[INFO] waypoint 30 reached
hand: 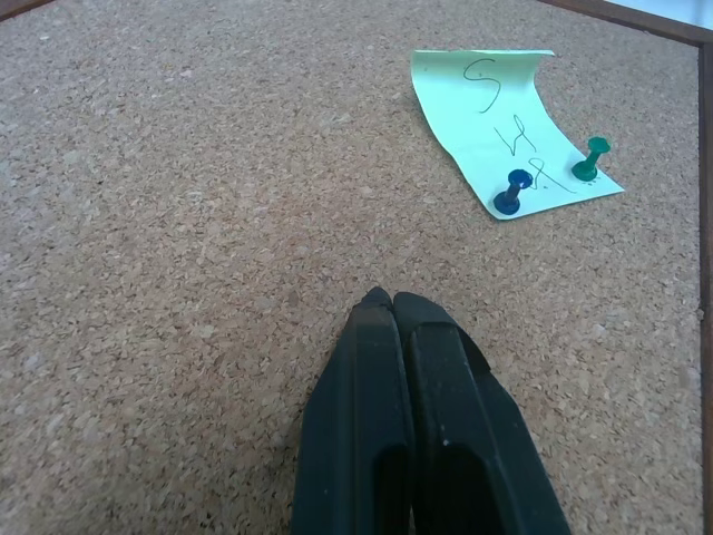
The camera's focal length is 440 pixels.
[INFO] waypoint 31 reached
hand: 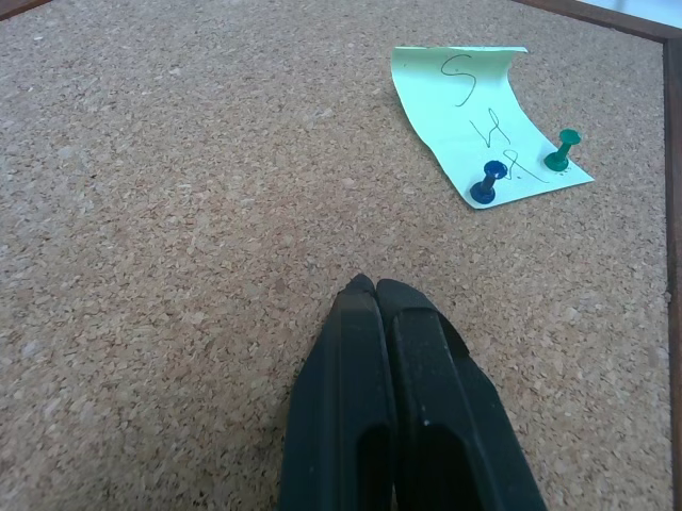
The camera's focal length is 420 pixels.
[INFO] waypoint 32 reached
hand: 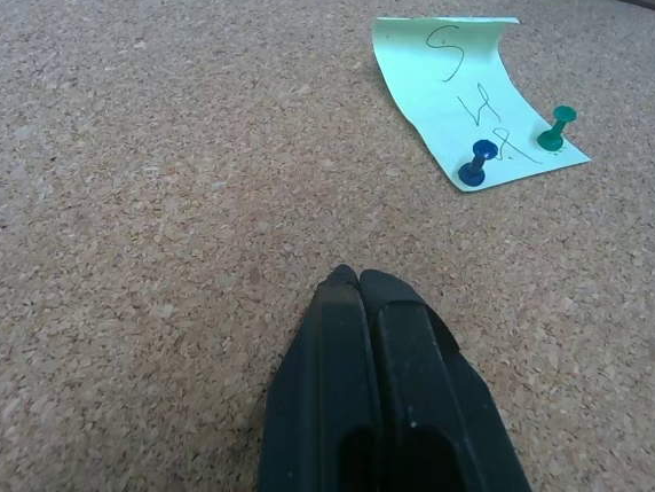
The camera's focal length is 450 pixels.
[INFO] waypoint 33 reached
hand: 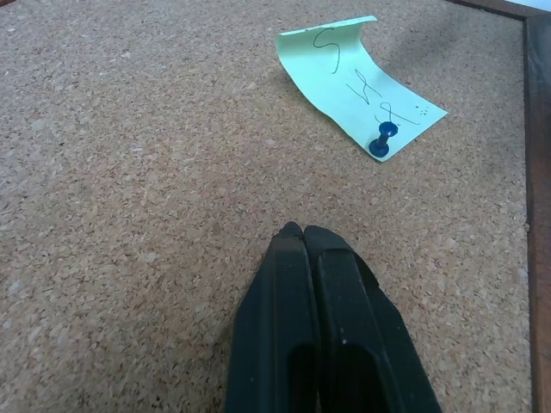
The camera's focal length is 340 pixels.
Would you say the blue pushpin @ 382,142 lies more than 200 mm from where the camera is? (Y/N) N
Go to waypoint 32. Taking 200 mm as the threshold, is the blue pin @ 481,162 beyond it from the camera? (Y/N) N
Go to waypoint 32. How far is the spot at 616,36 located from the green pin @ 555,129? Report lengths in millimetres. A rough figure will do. approximately 100 mm
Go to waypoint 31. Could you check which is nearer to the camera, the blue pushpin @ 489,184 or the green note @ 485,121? the blue pushpin
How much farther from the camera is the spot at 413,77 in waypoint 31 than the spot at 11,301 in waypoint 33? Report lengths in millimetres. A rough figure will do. 71 mm
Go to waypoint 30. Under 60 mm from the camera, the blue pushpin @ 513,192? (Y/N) N
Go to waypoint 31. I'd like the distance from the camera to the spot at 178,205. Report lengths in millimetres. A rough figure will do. approximately 119 mm
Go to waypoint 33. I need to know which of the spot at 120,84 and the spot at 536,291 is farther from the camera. the spot at 120,84
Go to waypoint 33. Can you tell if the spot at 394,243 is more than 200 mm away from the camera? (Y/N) N
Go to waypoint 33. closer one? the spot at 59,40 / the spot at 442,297 the spot at 442,297
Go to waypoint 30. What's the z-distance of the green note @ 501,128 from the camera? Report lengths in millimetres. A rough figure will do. approximately 156 mm
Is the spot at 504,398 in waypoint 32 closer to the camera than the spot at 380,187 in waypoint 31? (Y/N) Y
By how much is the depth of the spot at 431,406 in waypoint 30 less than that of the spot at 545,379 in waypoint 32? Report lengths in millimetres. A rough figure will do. 37 mm
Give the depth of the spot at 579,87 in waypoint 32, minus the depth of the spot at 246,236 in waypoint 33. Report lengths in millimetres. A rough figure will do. 66 mm
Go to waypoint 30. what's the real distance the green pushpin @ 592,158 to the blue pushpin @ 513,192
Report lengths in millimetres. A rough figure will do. approximately 36 mm
